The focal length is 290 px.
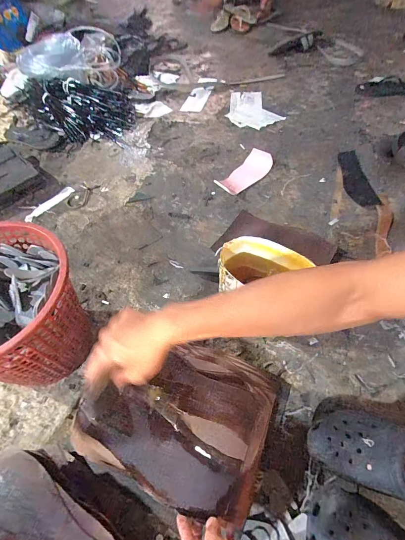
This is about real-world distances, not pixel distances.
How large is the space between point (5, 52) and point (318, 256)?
5.282ft

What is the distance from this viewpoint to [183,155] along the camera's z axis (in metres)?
0.953

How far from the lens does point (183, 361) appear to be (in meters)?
0.512

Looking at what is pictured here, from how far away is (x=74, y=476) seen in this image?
0.476m

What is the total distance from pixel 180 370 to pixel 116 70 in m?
1.227

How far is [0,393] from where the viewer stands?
58.6cm

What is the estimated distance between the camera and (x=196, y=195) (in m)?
0.865

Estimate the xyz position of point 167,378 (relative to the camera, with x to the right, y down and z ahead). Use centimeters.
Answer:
(-5.9, 18.4, 49.6)

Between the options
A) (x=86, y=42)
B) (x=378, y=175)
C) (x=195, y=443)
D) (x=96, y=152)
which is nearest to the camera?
(x=195, y=443)

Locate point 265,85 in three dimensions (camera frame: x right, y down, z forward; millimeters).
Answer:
(253, -744, 1183)

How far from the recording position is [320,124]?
1.029 meters

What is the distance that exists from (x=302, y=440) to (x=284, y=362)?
0.133m

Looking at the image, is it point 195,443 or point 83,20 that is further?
point 83,20

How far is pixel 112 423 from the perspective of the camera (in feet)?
1.536

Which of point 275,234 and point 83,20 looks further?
point 83,20

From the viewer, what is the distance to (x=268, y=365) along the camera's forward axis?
580 millimetres

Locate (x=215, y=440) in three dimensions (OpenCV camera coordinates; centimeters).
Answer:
(1.9, 25.4, 43.9)

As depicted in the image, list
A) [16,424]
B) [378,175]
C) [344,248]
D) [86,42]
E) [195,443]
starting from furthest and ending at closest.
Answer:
[86,42], [378,175], [344,248], [16,424], [195,443]

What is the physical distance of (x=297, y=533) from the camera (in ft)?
1.350

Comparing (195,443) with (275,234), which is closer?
(195,443)

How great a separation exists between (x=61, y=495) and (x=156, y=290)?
0.402m

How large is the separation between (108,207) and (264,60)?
0.987m

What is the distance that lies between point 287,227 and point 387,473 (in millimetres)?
534
